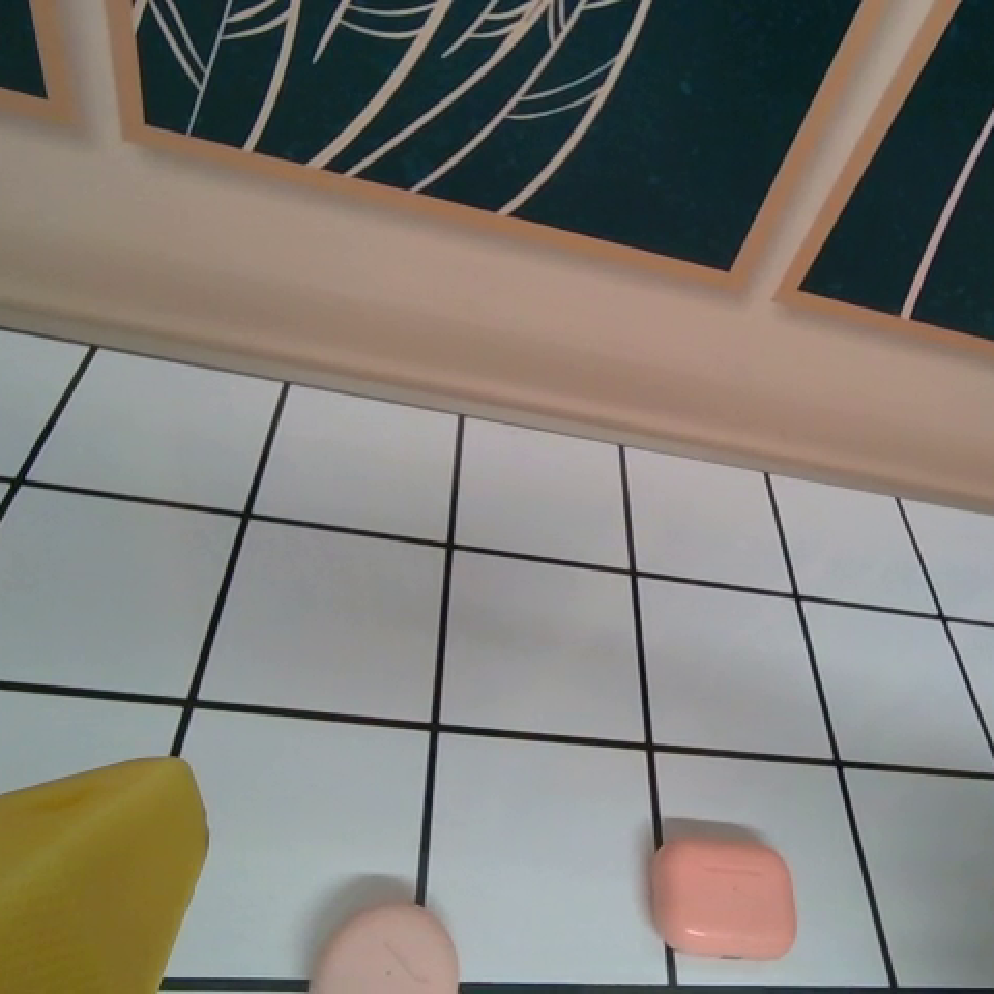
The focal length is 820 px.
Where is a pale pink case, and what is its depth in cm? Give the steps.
Location: (725, 901)
Endpoints: (653, 899), (794, 899)
Apparent span = 794 - 653 = 141 px
Real span ≈ 5.9 cm
Distance from the camera = focal length × real span / apparent span = 820 × 5.9 / 141 = 34.3 cm
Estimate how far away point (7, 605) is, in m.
0.335
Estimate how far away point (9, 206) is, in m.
0.418
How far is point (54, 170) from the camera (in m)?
0.405
